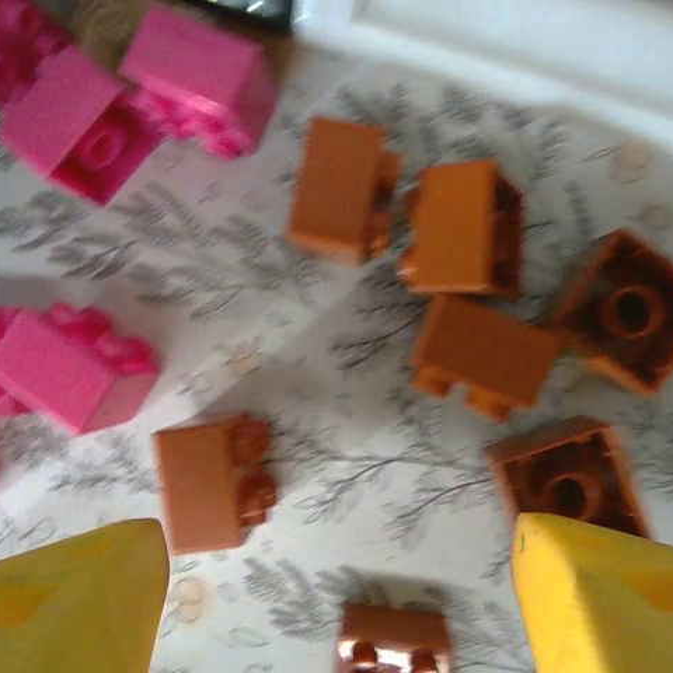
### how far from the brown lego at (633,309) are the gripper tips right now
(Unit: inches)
About 4.0 inches

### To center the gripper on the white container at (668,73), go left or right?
Right

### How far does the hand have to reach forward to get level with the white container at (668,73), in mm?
About 69 millimetres

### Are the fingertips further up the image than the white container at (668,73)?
No

